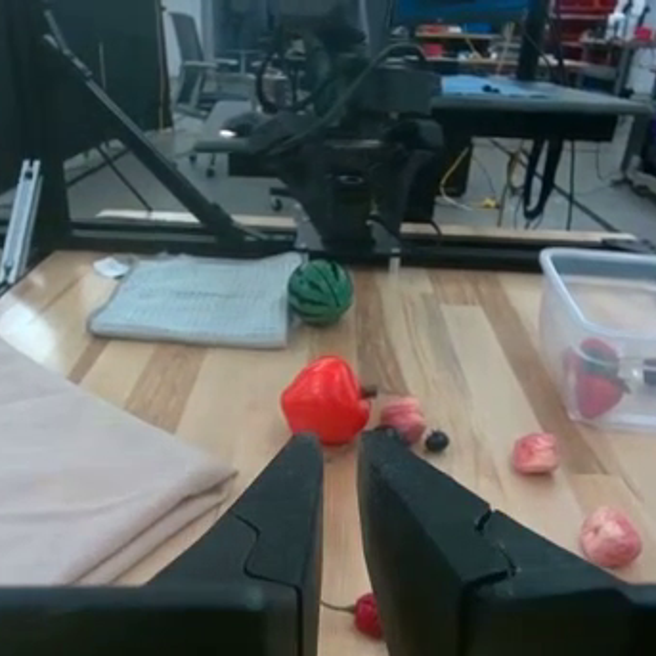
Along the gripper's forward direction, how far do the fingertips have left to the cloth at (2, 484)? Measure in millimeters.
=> approximately 221 millimeters
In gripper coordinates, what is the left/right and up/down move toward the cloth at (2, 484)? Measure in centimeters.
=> left by 17.7 centimeters, then down by 15.1 centimeters
